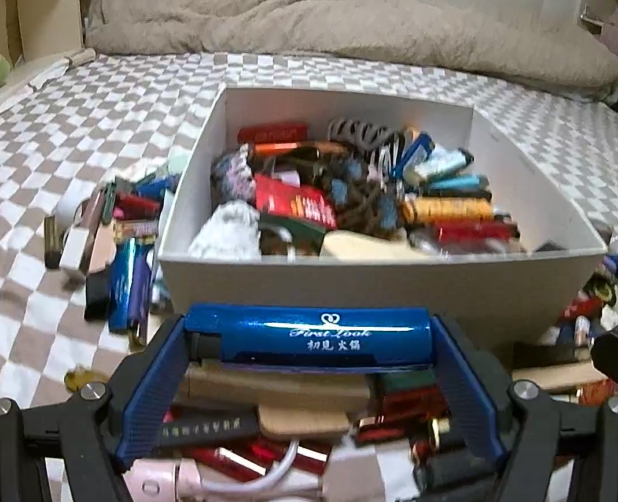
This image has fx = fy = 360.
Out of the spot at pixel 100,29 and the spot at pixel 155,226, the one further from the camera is the spot at pixel 100,29.
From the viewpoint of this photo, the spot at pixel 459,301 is 208 mm away.
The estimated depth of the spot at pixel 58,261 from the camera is 273 mm.
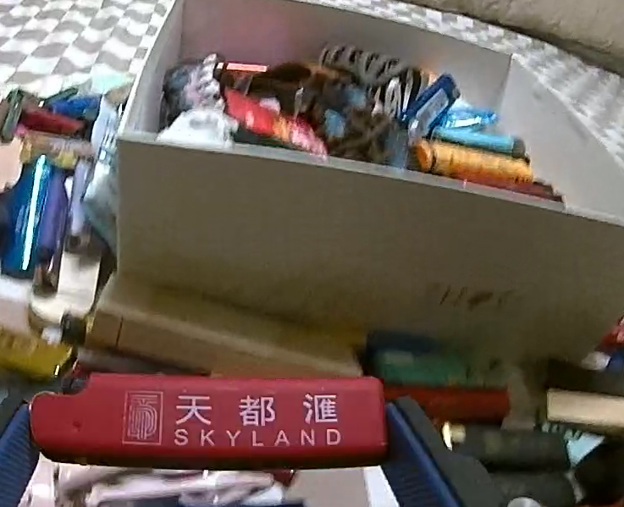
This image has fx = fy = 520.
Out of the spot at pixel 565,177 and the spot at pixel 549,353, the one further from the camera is the spot at pixel 565,177.
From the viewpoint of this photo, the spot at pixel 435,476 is 82 mm away.
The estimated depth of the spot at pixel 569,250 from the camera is 245 mm.
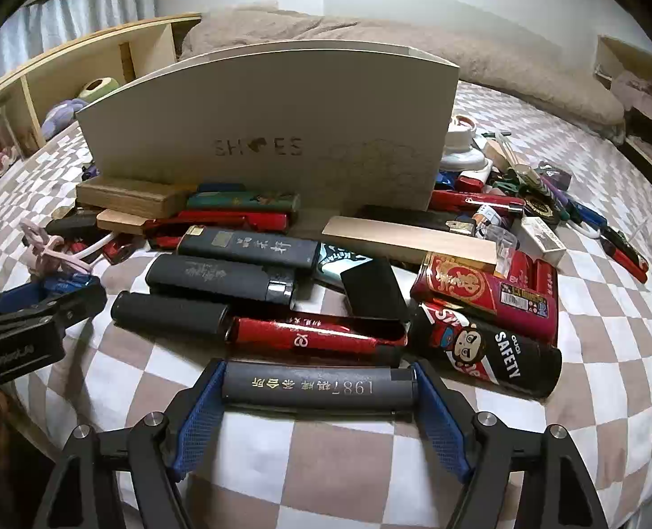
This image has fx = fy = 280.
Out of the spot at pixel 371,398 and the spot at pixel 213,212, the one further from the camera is the spot at pixel 213,212.
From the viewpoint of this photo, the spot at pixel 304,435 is 91 mm away.
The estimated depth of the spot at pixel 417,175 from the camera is 169 mm.
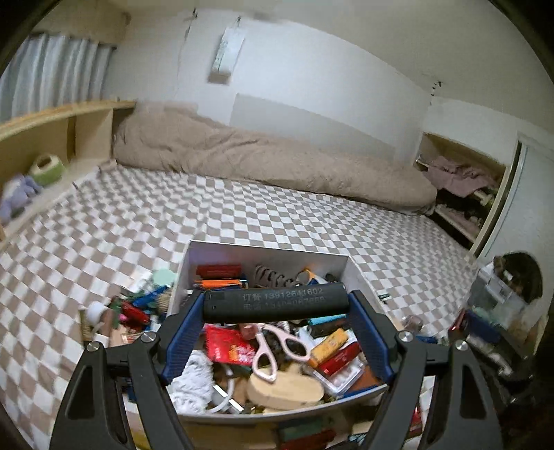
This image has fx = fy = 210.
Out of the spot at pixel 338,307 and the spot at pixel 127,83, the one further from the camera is the spot at pixel 127,83.
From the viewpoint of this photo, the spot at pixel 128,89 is 792 mm away.
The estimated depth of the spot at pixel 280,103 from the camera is 1049 mm.
